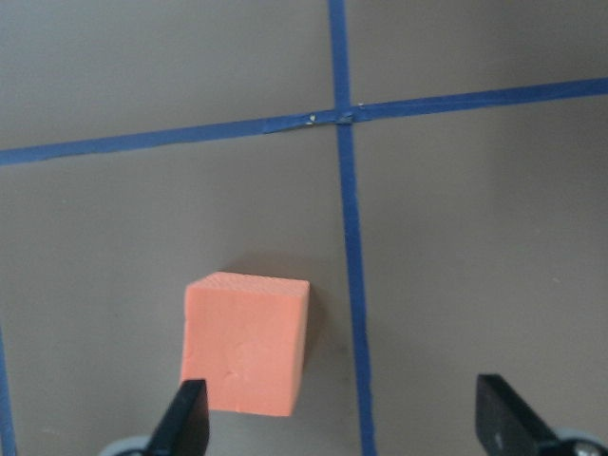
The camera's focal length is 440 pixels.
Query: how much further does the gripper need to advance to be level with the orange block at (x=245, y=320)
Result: about 0.059 m
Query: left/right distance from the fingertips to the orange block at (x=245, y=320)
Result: left: 0.042 m
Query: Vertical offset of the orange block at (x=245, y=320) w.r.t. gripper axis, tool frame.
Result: up: 0.007 m
